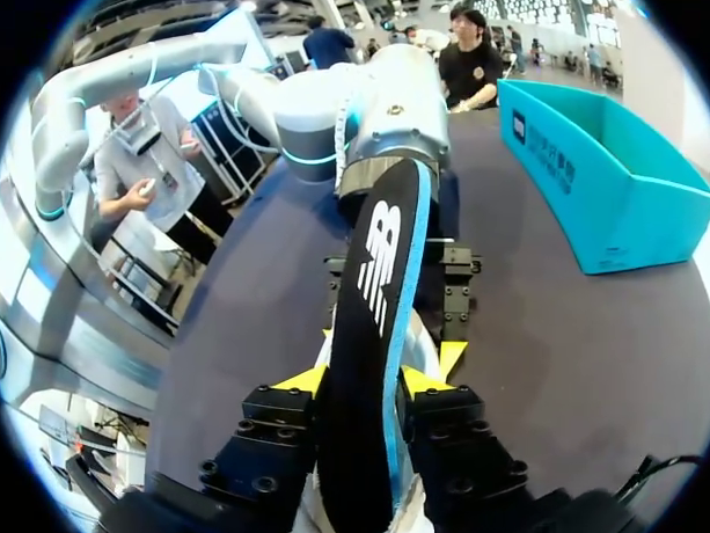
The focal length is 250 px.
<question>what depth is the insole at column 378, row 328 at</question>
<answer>3.7 inches.</answer>
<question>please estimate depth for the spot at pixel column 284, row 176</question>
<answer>Around 24.0 inches.</answer>
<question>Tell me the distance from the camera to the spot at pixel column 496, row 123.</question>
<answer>I'd say 18.2 inches.</answer>
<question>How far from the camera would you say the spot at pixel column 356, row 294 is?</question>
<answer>Approximately 4.3 inches.</answer>
